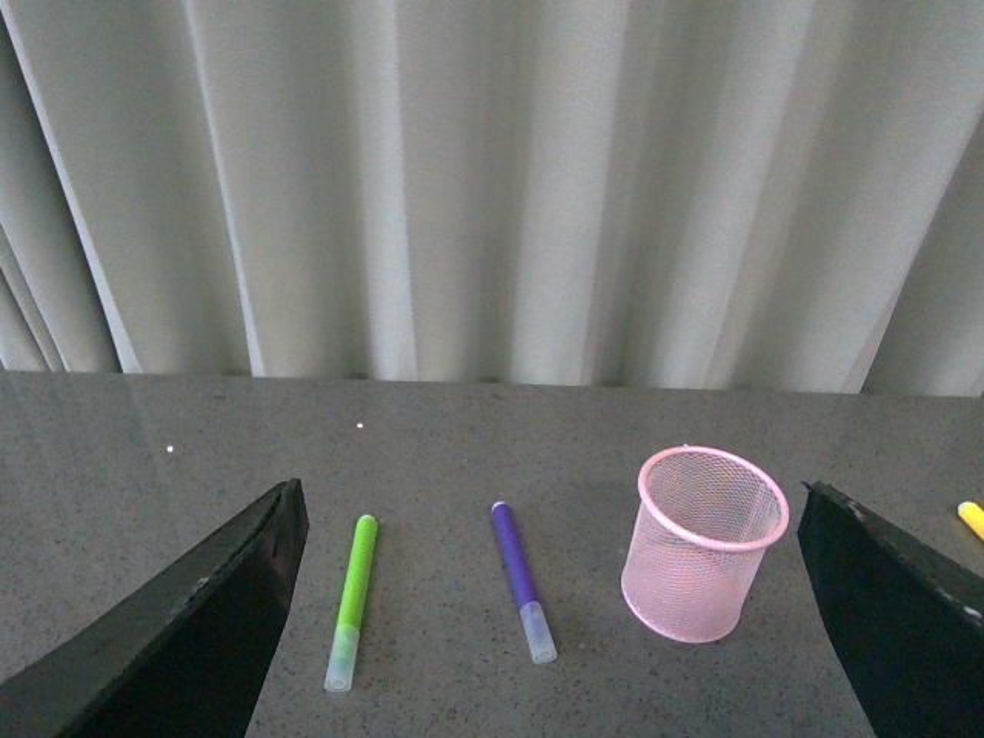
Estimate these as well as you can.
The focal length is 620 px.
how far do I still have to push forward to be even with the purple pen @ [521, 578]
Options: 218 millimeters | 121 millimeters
218 millimeters
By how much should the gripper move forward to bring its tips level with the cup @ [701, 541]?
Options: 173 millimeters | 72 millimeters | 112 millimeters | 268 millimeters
173 millimeters
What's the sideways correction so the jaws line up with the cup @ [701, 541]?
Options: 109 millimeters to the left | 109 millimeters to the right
109 millimeters to the right
